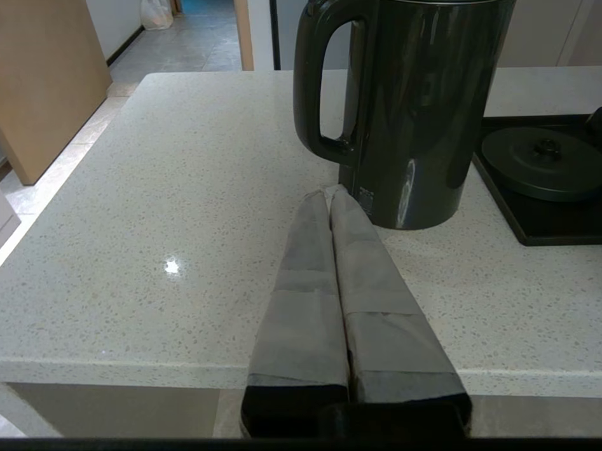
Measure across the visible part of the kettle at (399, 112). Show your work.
Physical size: about 17.1 cm
Edges: (294, 112), (484, 112)
Apparent size = 484 - 294 = 190 px
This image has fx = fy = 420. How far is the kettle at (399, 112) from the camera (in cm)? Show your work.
Depth = focal length * physical size / apparent size = 420 * 17.1 / 190 = 37.8 cm
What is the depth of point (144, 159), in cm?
58.5
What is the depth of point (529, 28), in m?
1.81
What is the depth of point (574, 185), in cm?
46.4
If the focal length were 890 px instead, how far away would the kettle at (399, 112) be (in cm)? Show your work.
Depth = focal length * physical size / apparent size = 890 * 17.1 / 190 = 80.1 cm
